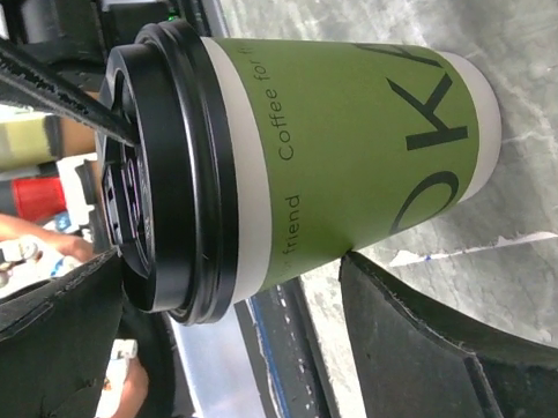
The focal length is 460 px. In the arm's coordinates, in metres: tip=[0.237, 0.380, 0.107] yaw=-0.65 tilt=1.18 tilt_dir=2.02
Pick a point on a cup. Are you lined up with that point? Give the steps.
Cup: pixel (284, 155)
Where the gripper would land if lowered straight down: (233, 260)
Offset right in the image ≈ 0.026 m
Offset up in the image ≈ 0.044 m
Image right, in the arm's axes = (cos(yaw), sin(yaw)) = (cos(-0.65), sin(-0.65)) = (0.796, -0.605)
Image up, in the arm's axes = (-sin(yaw), cos(yaw)) = (0.605, 0.796)
Move = offset right × image right + offset up × image up = 0.026 × (0.796, -0.605) + 0.044 × (0.605, 0.796) = (0.047, 0.019) m
Target = tip + move = (0.237, 0.380) + (0.047, 0.019) = (0.284, 0.399) m
Distance to move = √(0.047² + 0.019²) = 0.051 m
Lined up (within 0.02 m)? 0.051 ≥ 0.02, so no
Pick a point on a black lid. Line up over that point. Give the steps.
Black lid: pixel (169, 189)
Where the gripper would land if lowered straight down: (233, 260)
Offset right in the image ≈ 0.025 m (as if seen from straight overhead; perspective puts the point's pixel left of the landing spot)
Offset up in the image ≈ 0.039 m
Image right, in the arm's axes = (cos(yaw), sin(yaw)) = (cos(-0.65), sin(-0.65)) = (0.796, -0.605)
Image up, in the arm's axes = (-sin(yaw), cos(yaw)) = (0.605, 0.796)
Move = offset right × image right + offset up × image up = 0.025 × (0.796, -0.605) + 0.039 × (0.605, 0.796) = (0.043, 0.016) m
Target = tip + move = (0.237, 0.380) + (0.043, 0.016) = (0.280, 0.396) m
Distance to move = √(0.043² + 0.016²) = 0.046 m
Lined up before moving (within 0.02 m)? 0.046 ≥ 0.02, so no
